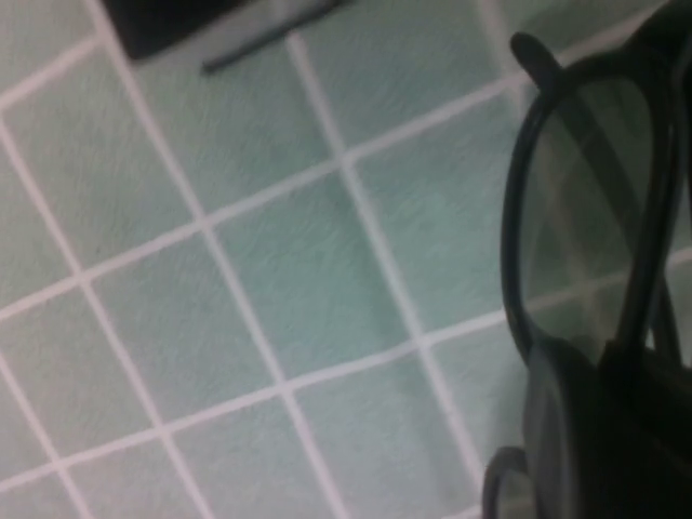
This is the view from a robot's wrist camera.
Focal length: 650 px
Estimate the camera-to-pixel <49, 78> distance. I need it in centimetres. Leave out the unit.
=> 16.8
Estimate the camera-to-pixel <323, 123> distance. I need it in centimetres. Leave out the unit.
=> 15.7
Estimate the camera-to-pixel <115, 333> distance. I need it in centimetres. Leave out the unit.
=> 18.5
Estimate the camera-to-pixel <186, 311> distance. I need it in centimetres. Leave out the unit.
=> 17.9
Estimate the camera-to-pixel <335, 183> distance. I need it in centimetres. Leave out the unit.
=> 16.1
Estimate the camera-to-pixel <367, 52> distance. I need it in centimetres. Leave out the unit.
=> 15.0
